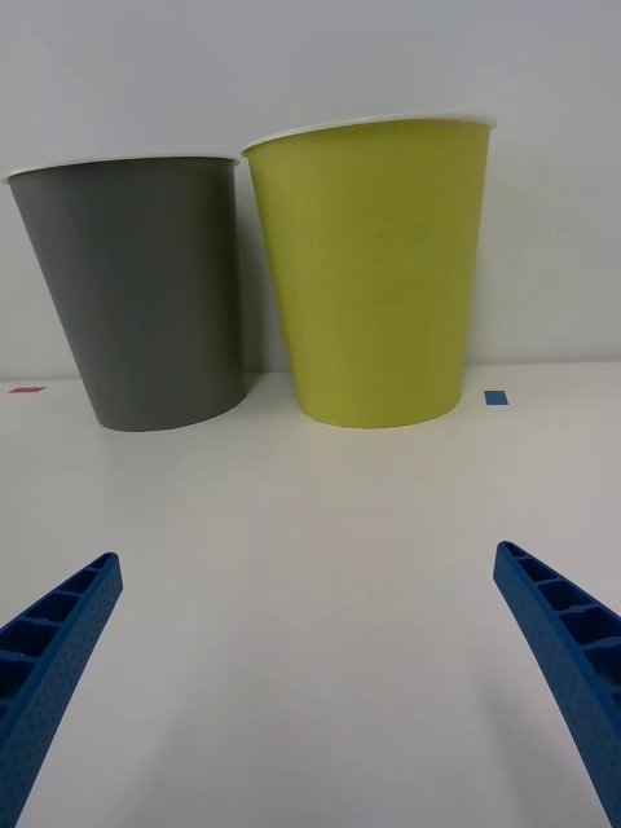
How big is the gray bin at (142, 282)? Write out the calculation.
Actual size ≈ 23.1 cm
Edges: (121, 160), (132, 430)
Size in the image = sqrt((132 - 121)^2 + (430 - 160)^2) = 270 px
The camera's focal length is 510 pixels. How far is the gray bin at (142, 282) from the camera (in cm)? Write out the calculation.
Distance from the camera = focal length * actual size / size in the image = 510 * 23.1 / 270 = 43.6 cm
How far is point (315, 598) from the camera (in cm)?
25.2
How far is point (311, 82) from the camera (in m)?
0.481
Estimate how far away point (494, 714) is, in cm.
18.6
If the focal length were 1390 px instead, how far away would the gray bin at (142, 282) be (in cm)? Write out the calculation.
Distance from the camera = focal length * actual size / size in the image = 1390 * 23.1 / 270 = 118.9 cm
